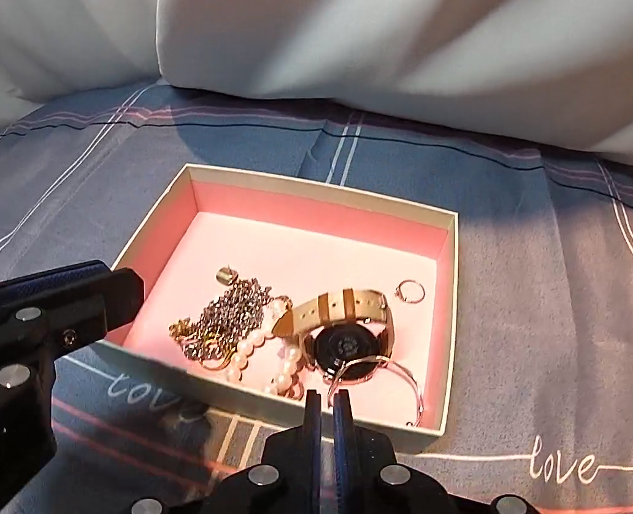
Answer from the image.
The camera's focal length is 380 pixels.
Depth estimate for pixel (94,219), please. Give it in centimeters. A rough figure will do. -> 31 centimeters
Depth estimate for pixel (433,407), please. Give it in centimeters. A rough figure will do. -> 18 centimeters
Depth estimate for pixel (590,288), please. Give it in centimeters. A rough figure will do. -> 25 centimeters
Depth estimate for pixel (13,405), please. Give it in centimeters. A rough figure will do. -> 4 centimeters
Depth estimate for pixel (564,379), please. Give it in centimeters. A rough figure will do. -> 20 centimeters
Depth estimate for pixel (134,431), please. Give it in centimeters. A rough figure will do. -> 19 centimeters
